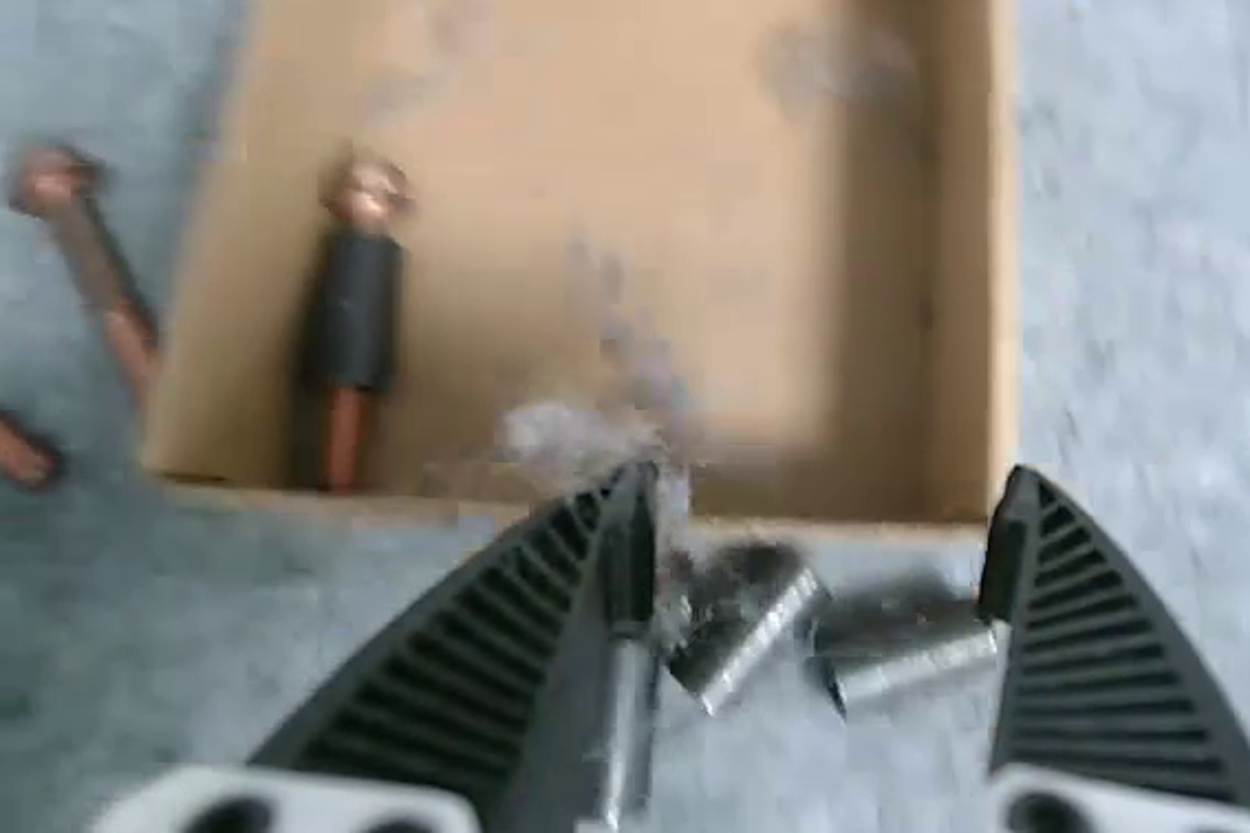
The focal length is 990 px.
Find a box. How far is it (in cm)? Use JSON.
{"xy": [968, 172], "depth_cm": 22.2}
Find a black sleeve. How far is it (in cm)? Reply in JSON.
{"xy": [351, 316], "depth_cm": 21.6}
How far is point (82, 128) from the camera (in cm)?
25.1
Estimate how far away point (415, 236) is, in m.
0.242
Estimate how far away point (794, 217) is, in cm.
24.9
